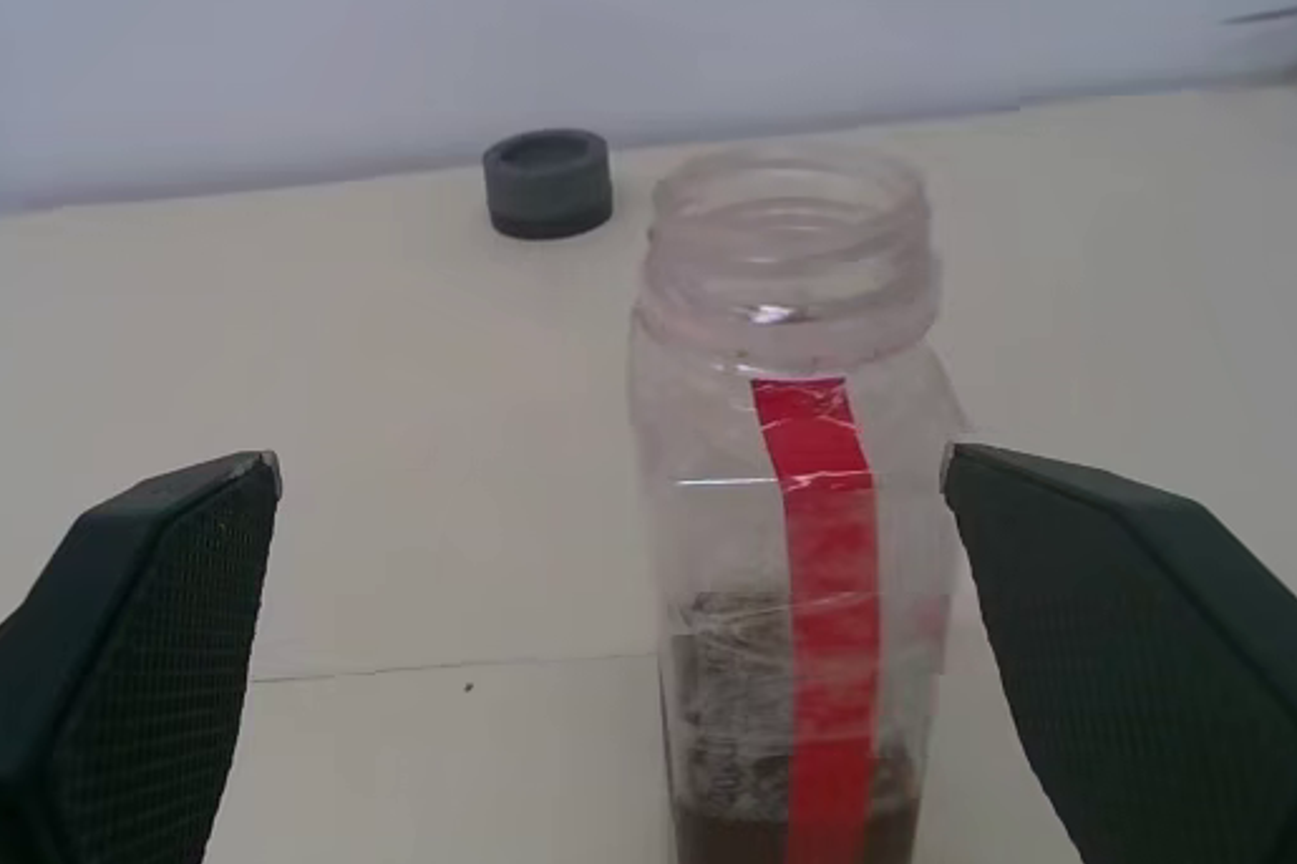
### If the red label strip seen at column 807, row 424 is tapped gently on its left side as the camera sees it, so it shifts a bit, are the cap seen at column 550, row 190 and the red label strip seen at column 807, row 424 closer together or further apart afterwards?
Further apart

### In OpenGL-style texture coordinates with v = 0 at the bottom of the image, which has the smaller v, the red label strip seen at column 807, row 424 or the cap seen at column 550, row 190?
The red label strip

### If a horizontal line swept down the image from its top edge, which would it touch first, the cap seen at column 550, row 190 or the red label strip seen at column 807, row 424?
The cap

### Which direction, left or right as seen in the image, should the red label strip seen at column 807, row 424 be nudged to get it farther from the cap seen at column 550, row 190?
Right

